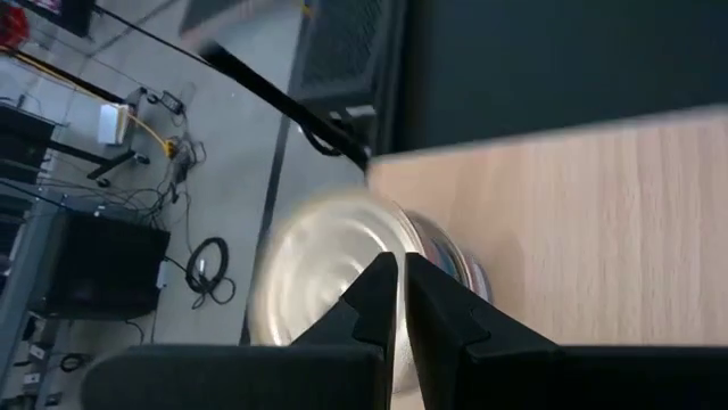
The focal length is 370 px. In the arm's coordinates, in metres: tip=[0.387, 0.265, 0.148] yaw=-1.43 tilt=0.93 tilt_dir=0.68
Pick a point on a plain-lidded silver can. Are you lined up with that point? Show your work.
Plain-lidded silver can: pixel (349, 226)
Going straight down, the gripper lands at: (502, 312)
Error right in the image ≈ -0.032 m
Error up in the image ≈ 0.027 m
Image right, in the arm's axes = (cos(yaw), sin(yaw)) = (cos(-1.43), sin(-1.43)) = (0.140, -0.990)
Image up, in the arm's axes = (-sin(yaw), cos(yaw)) = (0.990, 0.140)
Move = error right · image right + error up · image up = -0.032 · (0.140, -0.990) + 0.027 · (0.990, 0.140) = (0.022, 0.035) m
Target = tip + move = (0.387, 0.265) + (0.022, 0.035) = (0.409, 0.300) m
Distance to move = √(0.022² + 0.035²) = 0.041 m
Lined up (within 0.02 m)? 0.041 ≥ 0.02, so no
